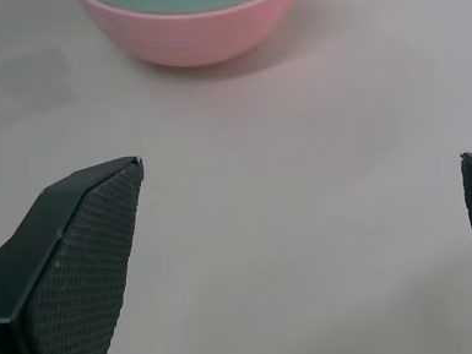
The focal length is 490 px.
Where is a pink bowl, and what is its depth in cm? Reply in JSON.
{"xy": [209, 37], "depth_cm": 25.3}
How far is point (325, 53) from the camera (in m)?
0.301
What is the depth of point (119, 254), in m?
0.086
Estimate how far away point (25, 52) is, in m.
0.304
